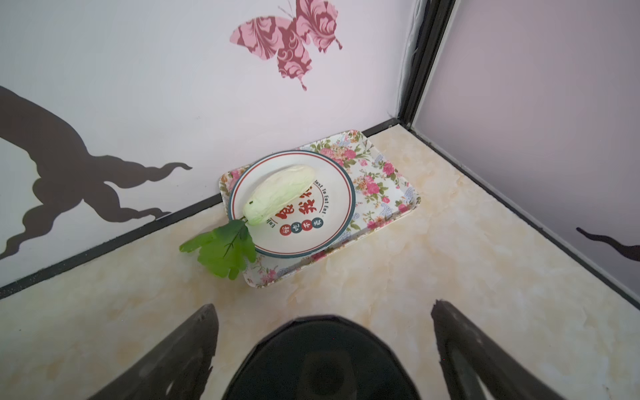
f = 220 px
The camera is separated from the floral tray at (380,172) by 42.5 cm.
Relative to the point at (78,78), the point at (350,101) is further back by 22.6 cm.
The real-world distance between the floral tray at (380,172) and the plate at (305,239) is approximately 19.2 cm.
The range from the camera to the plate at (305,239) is 33.1 cm.
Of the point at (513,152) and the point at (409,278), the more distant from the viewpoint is the point at (513,152).
